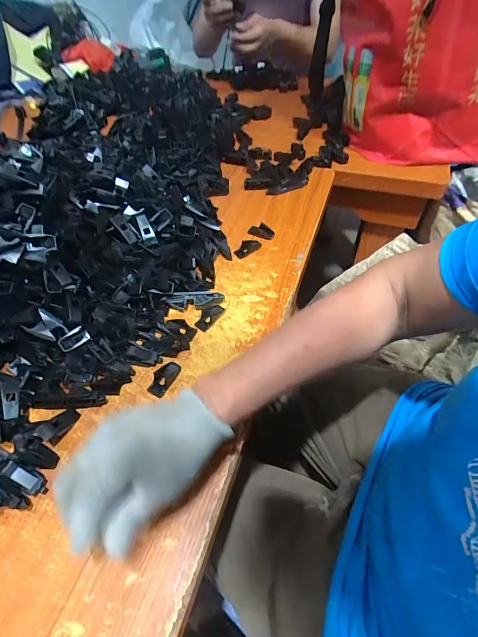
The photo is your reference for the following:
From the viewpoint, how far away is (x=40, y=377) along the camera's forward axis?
359 millimetres

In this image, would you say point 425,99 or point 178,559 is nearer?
point 178,559

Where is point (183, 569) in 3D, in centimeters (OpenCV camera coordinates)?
(-4.4, 20.1, 27.1)

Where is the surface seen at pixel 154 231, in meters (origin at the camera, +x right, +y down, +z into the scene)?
(-0.114, -0.118, 0.458)

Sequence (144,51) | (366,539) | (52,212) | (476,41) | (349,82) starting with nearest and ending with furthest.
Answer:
(366,539), (52,212), (476,41), (349,82), (144,51)

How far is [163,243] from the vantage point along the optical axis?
46.4cm

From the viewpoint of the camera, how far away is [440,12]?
1.612 ft

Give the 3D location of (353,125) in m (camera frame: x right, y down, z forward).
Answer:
(0.236, -0.398, 0.697)

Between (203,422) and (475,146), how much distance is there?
0.705 m

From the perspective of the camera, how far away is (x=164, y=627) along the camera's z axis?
0.250 meters

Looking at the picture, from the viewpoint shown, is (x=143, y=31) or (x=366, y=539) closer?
(x=366, y=539)

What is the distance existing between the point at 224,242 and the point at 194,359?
0.200m

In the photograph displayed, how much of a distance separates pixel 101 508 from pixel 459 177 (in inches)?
32.61

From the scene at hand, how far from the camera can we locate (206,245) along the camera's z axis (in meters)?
0.491

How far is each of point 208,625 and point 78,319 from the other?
22.02 inches

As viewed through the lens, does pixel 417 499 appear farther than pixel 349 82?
No

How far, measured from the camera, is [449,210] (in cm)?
67.7

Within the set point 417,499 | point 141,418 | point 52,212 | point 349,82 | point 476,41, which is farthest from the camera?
point 349,82

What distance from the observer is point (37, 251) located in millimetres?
377

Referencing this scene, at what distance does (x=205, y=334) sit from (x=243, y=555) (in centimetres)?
23.9

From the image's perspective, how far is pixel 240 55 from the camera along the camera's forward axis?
935mm

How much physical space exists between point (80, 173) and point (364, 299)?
38.4cm

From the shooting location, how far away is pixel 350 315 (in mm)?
313
